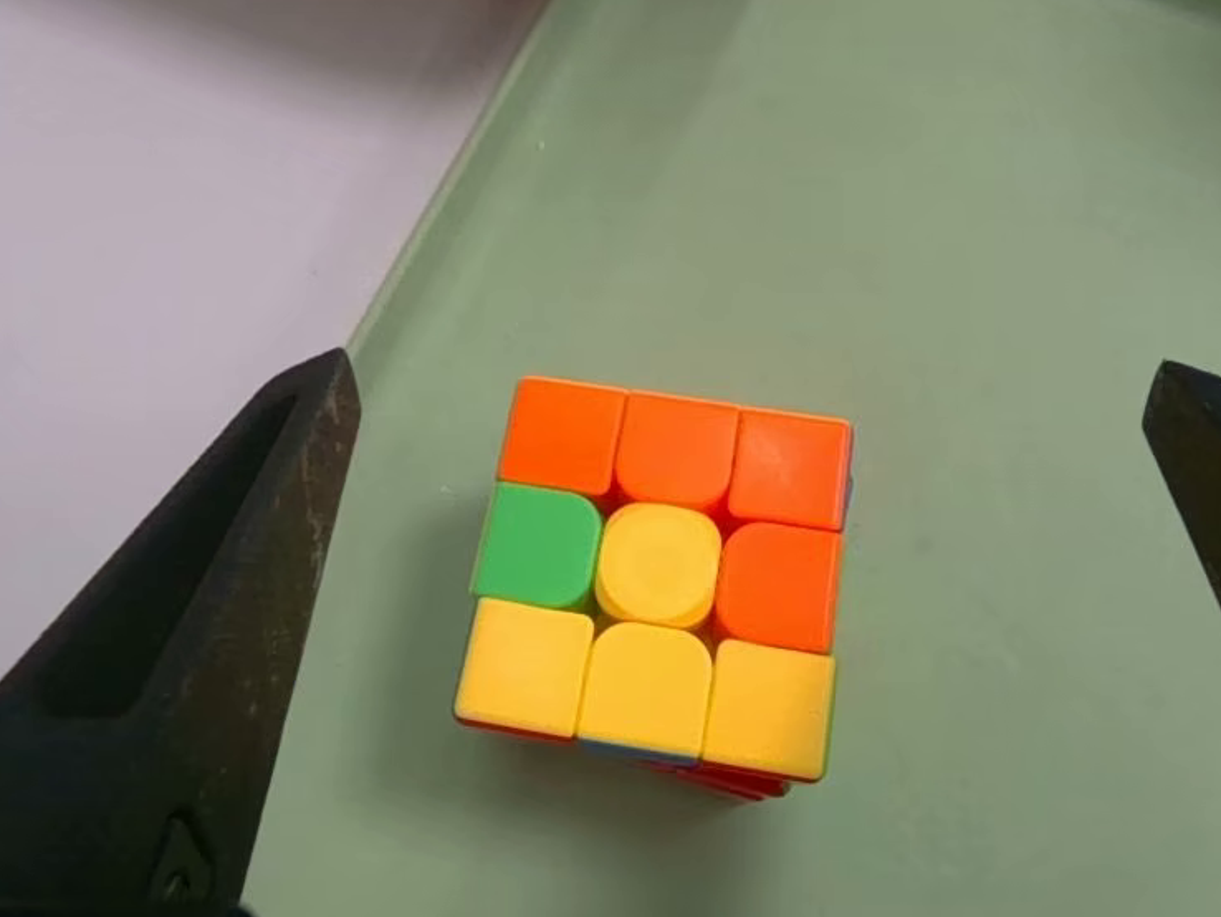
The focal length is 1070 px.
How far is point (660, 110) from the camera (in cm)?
26.0
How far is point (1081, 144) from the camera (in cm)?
25.8
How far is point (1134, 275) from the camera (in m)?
0.245
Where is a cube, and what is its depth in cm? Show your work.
Location: (651, 657)
Endpoints: (636, 761), (687, 398)
Span in pixels = sqrt((687 - 636)^2 + (761 - 398)^2) = 367 px
True span: about 5.6 cm
Depth = focal length * true span / span in pixels = 1070 * 5.6 / 367 = 16.3 cm
